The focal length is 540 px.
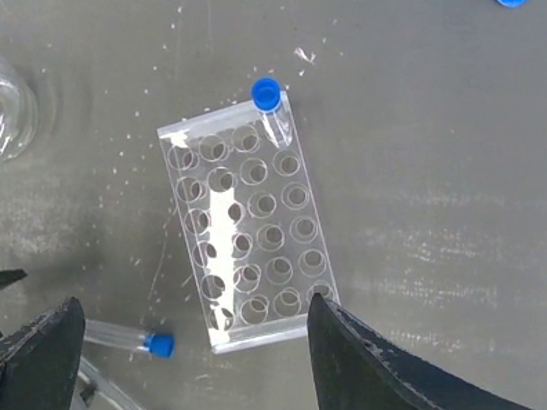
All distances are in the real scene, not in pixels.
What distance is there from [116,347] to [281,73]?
20.2 cm

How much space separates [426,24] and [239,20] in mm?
109

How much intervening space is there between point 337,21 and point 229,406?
0.244 metres

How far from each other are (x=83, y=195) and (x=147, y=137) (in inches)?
2.24

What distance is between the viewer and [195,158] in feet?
1.103

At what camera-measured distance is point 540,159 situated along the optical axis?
32.2cm

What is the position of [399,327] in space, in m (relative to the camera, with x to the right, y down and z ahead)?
(0.074, 0.073, 0.327)

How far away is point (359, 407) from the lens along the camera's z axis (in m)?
0.102

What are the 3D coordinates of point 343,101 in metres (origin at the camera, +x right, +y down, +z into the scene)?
(0.040, -0.061, 0.331)

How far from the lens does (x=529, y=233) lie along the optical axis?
32.2cm

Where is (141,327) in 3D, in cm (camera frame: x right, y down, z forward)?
(-8.5, 7.9, 33.9)

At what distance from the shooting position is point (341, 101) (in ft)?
1.087

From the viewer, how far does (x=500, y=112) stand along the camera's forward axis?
12.76 inches

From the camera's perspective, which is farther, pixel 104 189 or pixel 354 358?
pixel 104 189

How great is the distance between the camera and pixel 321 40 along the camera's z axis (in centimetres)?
33.3

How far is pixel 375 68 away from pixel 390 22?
27mm

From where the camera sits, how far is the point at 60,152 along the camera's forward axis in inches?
13.58

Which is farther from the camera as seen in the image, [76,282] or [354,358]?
[76,282]

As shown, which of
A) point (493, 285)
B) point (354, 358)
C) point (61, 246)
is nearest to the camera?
point (354, 358)

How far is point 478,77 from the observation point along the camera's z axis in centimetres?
32.5

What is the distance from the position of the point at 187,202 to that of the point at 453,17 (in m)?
0.188

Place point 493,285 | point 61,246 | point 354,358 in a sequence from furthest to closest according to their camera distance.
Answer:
point 61,246, point 493,285, point 354,358
